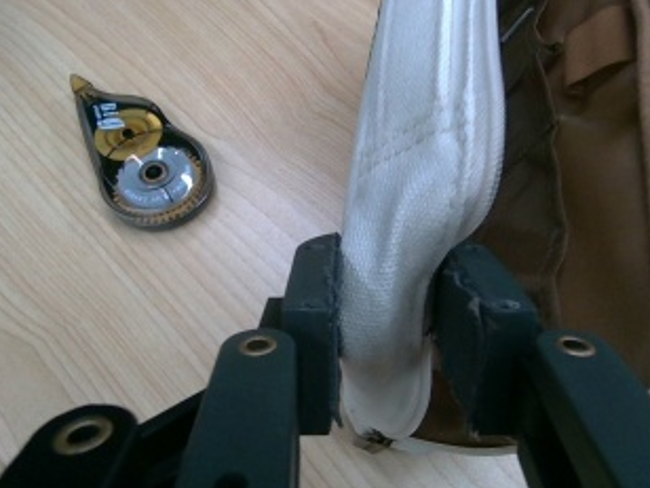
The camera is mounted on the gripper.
What is the distance between the open pouch at pixel (x=433, y=151) and the surface at (x=22, y=237), measured point to point?
Answer: ~7.9 inches
distance camera the open pouch at pixel (x=433, y=151)
Answer: ~3.2 inches
Which sits in front relative to the camera, the surface at (x=486, y=347) or the surface at (x=174, y=324)?
Answer: the surface at (x=486, y=347)
Between the surface at (x=359, y=184) and the surface at (x=13, y=381), which is at greater depth?
Answer: the surface at (x=13, y=381)
Would the surface at (x=615, y=210) be more than 12 inches from the camera in this shot?
Answer: no
